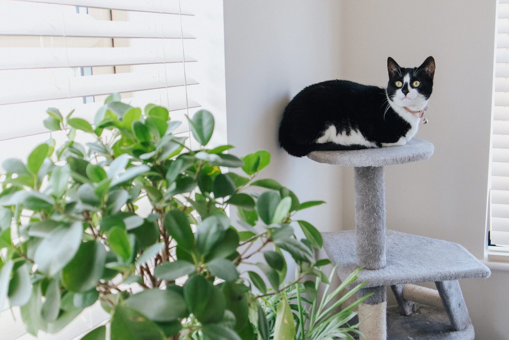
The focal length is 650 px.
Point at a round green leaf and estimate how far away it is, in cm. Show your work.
Pixel: (159, 304)
Opposite edges: (126, 300), (187, 309)
Size in the image = √((187 - 126)² + (309 - 300)²) = 62 px
Real size ≈ 9.0 cm
Distance = focal length · real size / size in the image = 650 · 9.0 / 62 = 94.4 cm
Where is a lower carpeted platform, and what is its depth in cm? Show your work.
Pixel: (404, 259)
Opposite edges: (327, 253), (488, 270)
Size in the image = √((488 - 327)² + (270 - 253)²) = 162 px
Real size ≈ 45.4 cm
Distance = focal length · real size / size in the image = 650 · 45.4 / 162 = 182.2 cm
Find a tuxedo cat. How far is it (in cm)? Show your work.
Pixel: (357, 111)
Opposite edges: (279, 134), (432, 88)
Size in the image = √((432 - 279)² + (134 - 88)²) = 160 px
Real size ≈ 43.4 cm
Distance = focal length · real size / size in the image = 650 · 43.4 / 160 = 176.3 cm
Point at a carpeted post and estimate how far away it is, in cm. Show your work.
Pixel: (370, 216)
Opposite edges: (369, 166), (371, 268)
Size in the image = √((371 - 369)² + (268 - 166)²) = 102 px
Real size ≈ 27.3 cm
Distance = focal length · real size / size in the image = 650 · 27.3 / 102 = 174.0 cm
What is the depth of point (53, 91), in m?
1.28
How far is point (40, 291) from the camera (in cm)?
99.1
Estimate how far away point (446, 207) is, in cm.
222.3
